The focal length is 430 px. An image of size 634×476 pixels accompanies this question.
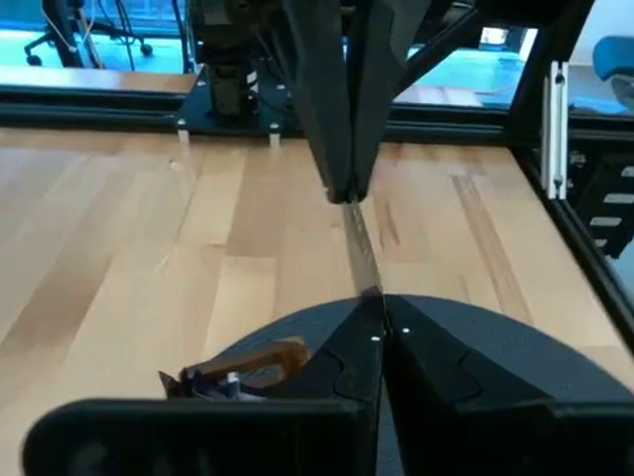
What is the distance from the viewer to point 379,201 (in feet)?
1.475

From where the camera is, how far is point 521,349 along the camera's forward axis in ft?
1.035

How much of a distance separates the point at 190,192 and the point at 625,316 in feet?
1.375

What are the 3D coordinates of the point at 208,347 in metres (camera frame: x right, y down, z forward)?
(-0.079, 0.080, 0.319)

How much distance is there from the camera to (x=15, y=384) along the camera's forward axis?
0.294 m

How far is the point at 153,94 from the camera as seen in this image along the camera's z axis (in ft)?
1.832

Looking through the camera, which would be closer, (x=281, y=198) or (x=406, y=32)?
(x=406, y=32)

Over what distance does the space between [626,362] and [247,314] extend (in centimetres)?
29.7

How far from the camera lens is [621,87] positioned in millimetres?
1888

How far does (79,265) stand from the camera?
1.230 feet

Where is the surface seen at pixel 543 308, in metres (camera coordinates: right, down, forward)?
(0.192, 0.060, 0.349)

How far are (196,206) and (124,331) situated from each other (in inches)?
5.91

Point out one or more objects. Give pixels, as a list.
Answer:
- dark sachet (365, 251)

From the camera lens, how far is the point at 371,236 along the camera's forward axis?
41.1 centimetres

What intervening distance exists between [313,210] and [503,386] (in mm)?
381

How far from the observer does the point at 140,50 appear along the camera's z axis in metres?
2.273

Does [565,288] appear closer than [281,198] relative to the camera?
Yes

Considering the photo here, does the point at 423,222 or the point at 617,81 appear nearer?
the point at 423,222
